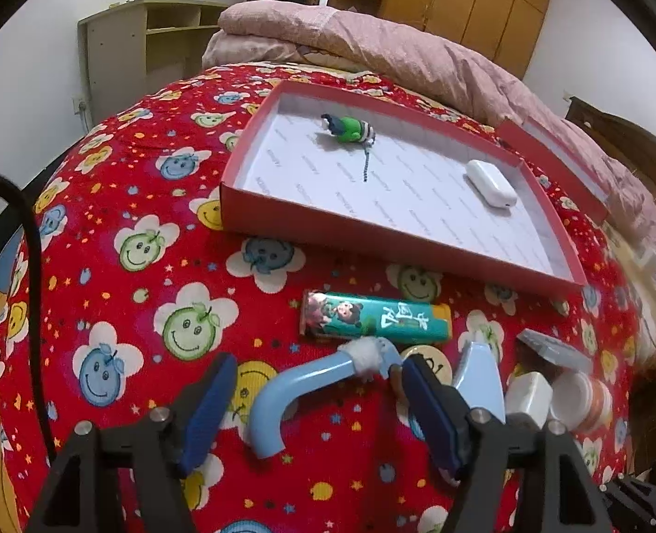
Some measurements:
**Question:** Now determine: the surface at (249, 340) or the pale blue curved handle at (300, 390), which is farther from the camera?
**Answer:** The surface at (249, 340)

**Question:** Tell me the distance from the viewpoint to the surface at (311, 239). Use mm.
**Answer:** ~148 mm

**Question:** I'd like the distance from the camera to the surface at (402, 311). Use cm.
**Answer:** ~13.7 cm

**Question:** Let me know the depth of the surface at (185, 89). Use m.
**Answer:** ~0.287 m

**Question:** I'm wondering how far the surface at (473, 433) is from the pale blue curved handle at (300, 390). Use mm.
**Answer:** ~64 mm

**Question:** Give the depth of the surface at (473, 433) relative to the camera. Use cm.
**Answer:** ~6.4 cm

